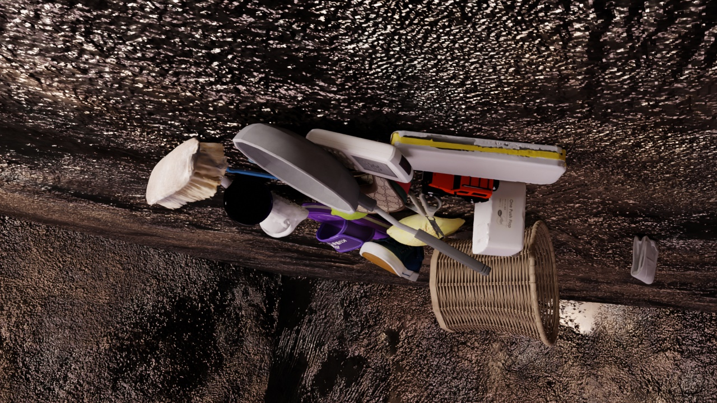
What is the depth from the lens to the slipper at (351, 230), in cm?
116.3
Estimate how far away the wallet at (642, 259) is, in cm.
100.2
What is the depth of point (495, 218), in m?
0.756
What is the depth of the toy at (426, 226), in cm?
105.8
